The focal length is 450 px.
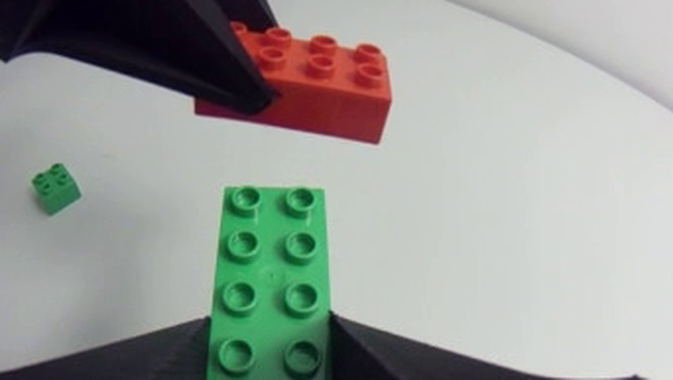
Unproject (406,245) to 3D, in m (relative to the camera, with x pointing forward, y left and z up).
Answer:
(0.333, -0.053, -0.041)

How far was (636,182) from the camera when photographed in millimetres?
432

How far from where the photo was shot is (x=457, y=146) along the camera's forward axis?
41.9 cm

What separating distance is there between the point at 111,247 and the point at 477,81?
0.431 metres

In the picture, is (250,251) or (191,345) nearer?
(191,345)

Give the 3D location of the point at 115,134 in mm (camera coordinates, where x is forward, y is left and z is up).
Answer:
(377, 202, 53)

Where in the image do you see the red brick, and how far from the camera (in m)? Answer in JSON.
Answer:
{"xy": [317, 75], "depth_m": 0.136}

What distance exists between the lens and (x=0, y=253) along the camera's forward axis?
10.83 inches

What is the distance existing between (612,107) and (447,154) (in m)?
0.325

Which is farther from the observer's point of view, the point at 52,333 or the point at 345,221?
the point at 345,221

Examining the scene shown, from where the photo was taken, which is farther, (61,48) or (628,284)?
(628,284)

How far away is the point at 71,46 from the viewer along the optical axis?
10.0cm

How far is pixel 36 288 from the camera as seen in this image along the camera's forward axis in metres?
0.262

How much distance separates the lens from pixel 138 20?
4.14 inches

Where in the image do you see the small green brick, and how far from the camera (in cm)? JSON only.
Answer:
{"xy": [54, 190], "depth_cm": 30.0}

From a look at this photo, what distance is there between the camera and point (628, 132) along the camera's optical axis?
500 mm

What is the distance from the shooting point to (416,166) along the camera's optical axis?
1.286ft

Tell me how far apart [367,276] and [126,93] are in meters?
0.308

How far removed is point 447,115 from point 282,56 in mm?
346
